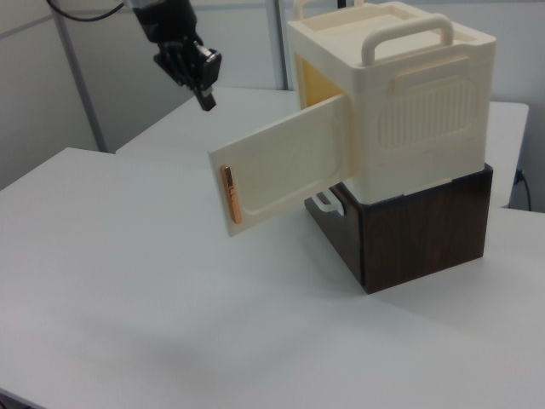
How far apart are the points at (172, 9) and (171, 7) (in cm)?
0.3
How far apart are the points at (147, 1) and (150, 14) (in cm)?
2.0
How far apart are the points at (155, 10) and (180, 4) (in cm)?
3.3
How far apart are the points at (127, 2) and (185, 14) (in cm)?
7.5
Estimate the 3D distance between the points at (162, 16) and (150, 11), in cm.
1.8
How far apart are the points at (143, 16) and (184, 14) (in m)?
0.053
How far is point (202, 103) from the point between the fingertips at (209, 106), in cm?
1.8
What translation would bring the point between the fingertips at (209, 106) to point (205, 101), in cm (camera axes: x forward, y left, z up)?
-1.8, 0.4, 0.4
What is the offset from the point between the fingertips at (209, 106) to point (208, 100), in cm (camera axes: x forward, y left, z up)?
-2.2, 0.0, 0.5
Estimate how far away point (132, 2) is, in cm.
66.3
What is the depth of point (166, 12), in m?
0.673
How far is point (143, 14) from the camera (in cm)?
67.7
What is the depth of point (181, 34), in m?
0.696
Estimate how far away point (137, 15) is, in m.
0.688
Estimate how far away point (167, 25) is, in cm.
68.3
